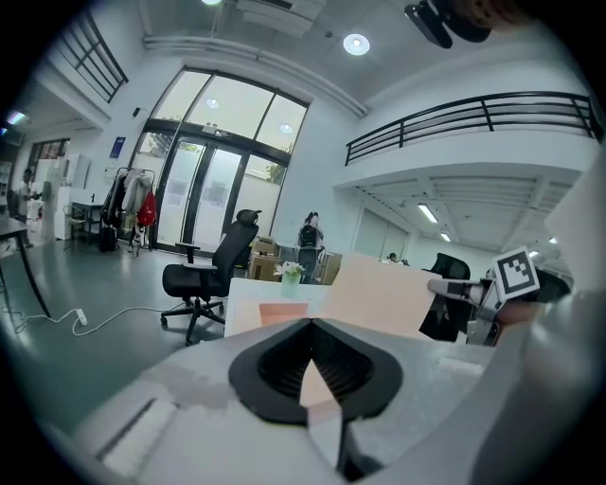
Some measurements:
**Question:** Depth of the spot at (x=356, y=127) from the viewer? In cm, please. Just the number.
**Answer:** 307

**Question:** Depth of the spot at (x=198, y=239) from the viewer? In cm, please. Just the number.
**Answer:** 250

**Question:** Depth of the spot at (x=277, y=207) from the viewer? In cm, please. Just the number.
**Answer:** 297

